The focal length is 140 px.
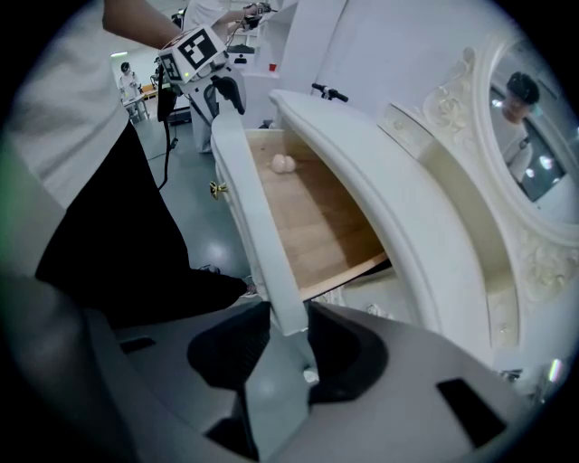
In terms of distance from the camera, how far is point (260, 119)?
29.08 inches

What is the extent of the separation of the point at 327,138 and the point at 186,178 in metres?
1.332

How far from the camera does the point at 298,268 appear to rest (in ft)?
0.689

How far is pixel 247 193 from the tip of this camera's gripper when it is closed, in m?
0.099

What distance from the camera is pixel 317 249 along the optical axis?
233 mm

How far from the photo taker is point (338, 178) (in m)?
0.158

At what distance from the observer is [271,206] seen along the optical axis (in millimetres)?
252

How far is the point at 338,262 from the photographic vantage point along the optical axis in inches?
8.98

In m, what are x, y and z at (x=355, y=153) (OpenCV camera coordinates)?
(0.081, -0.102, 0.149)

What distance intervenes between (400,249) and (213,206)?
1.092 meters

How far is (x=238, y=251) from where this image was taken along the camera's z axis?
83.2 cm

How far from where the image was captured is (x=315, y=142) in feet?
0.539

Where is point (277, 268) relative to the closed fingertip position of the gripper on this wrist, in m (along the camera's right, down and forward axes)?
(-0.004, -0.025, 0.004)

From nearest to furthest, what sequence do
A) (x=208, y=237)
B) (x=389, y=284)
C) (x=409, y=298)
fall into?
(x=409, y=298) → (x=389, y=284) → (x=208, y=237)

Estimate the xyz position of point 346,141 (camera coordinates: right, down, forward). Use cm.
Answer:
(7.6, -12.8, 16.1)

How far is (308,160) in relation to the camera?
13.25 inches

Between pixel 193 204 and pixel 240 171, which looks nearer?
pixel 240 171

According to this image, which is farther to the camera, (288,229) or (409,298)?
(288,229)

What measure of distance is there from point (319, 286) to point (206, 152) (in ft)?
5.338

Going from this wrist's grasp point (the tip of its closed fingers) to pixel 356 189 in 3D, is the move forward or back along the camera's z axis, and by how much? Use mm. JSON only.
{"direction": "forward", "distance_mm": 29}

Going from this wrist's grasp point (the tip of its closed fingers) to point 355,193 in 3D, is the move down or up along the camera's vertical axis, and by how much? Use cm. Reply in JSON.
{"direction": "up", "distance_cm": 9.7}

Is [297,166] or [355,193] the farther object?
[297,166]

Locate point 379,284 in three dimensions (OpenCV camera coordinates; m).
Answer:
(0.110, 0.063, 0.147)

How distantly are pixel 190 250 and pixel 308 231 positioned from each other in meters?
0.867

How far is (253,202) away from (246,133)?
0.210 m

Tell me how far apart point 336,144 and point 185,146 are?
1819mm

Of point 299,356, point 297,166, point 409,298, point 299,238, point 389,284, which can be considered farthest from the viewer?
point 299,356
